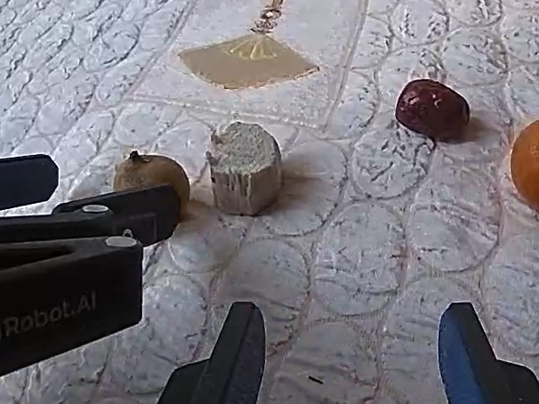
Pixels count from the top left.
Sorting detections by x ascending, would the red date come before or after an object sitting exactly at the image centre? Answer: after
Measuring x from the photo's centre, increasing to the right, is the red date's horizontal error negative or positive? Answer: positive
